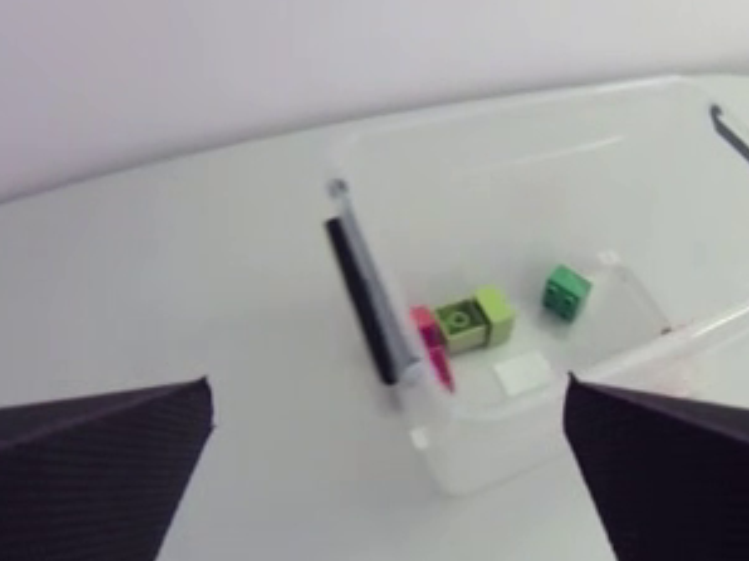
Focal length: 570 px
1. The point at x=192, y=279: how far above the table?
0 mm
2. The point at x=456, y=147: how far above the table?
152 mm
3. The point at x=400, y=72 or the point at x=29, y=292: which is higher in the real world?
the point at x=400, y=72
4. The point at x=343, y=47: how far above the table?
88 mm
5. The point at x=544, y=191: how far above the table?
104 mm
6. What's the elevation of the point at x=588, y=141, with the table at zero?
137 mm
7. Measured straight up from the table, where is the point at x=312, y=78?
55 mm
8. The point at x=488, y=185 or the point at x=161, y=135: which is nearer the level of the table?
the point at x=161, y=135
